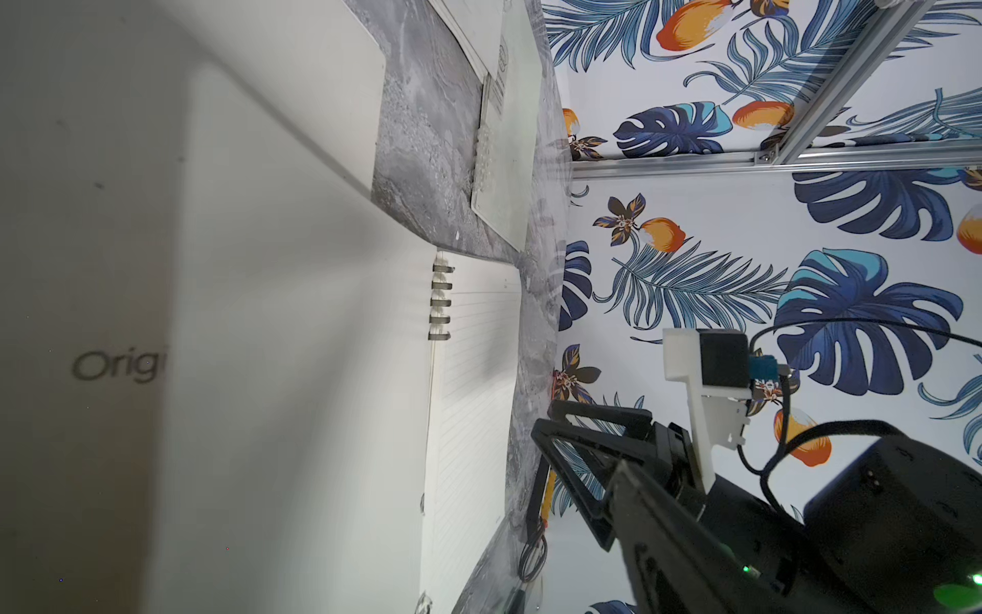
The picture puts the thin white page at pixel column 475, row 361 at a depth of 29 cm.
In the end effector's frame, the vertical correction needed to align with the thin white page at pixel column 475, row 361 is 9 cm down.
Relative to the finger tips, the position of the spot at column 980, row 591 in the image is lower.
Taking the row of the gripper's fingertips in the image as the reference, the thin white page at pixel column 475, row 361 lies above it.
